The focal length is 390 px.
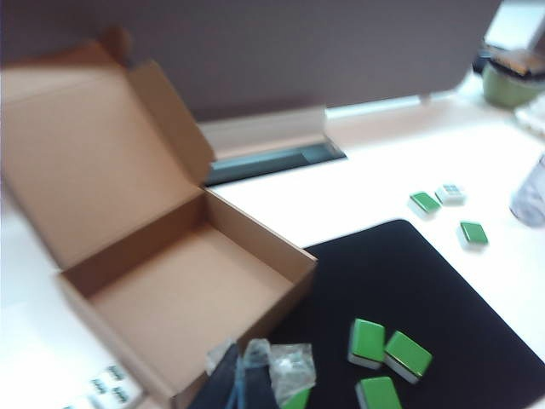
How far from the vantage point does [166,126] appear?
49.9 cm

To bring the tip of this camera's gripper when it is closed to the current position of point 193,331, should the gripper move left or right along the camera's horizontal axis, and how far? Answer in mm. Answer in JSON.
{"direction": "left", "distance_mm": 85}

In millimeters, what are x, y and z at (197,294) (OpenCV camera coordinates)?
(-97, 105, 458)

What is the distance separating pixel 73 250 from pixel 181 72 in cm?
31.4

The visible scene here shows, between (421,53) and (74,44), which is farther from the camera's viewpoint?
(421,53)

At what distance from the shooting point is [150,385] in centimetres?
34.0

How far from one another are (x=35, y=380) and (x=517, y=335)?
536mm

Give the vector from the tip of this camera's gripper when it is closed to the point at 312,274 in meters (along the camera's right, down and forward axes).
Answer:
(0.046, 0.042, 0.349)

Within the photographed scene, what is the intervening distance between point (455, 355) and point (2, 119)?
55.6 centimetres

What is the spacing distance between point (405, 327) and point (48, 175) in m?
0.436

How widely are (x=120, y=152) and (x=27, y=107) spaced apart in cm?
10.3

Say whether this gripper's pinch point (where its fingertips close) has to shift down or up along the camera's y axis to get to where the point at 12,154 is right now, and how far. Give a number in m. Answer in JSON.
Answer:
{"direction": "up", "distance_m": 0.090}

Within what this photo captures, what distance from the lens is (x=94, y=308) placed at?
42.8cm

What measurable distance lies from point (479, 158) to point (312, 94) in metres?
0.362

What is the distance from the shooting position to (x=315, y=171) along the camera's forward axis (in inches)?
26.66

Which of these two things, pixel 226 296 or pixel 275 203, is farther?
pixel 275 203

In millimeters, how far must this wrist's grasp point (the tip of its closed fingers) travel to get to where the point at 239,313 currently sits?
365

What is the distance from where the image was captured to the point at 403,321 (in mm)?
469

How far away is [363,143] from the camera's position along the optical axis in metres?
0.767

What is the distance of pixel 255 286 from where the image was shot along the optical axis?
47.7 cm

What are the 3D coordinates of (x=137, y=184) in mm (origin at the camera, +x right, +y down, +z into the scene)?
(-171, -25, 467)

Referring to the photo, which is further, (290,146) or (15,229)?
(290,146)

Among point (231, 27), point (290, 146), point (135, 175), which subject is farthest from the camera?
point (290, 146)

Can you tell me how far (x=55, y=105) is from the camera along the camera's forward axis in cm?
44.1

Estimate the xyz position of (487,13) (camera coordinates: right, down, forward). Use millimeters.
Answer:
(423, -391, 789)

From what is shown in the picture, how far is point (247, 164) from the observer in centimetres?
67.0

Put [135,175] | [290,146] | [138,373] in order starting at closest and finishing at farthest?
[138,373] < [135,175] < [290,146]
